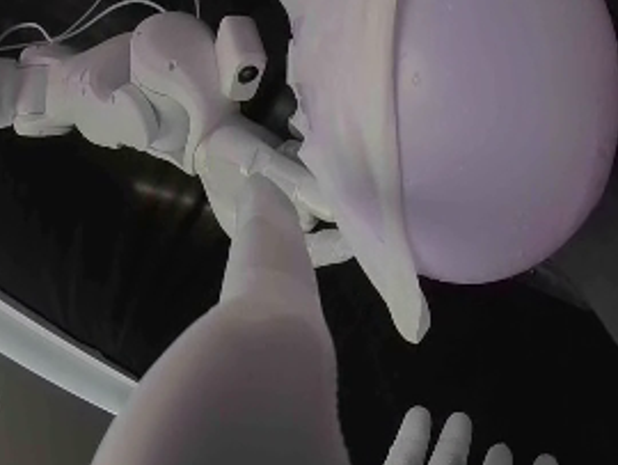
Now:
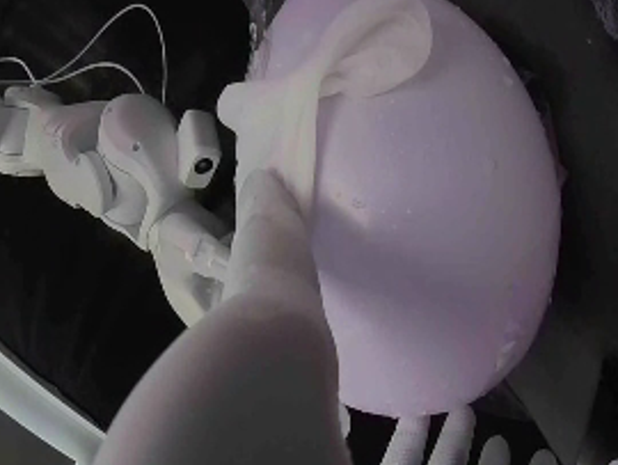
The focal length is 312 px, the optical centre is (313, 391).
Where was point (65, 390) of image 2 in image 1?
[106, 350]
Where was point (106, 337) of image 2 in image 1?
[143, 291]
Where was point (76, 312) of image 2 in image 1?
[111, 271]
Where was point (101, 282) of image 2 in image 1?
[134, 237]
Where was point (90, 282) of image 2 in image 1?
[122, 239]
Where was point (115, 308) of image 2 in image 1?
[150, 260]
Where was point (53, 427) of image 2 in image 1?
[98, 387]
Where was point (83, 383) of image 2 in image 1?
[124, 340]
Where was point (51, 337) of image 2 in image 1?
[88, 301]
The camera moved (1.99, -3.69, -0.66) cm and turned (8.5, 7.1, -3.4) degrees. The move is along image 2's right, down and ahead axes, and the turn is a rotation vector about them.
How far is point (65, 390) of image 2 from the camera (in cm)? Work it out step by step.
Match in image 1: (106, 350)
Lens distortion: too large to triangulate
Depth by eye: about 134.8 cm
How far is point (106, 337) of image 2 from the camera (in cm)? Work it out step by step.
Match in image 1: (143, 291)
Lens distortion: too large to triangulate
Depth by eye: about 125.4 cm
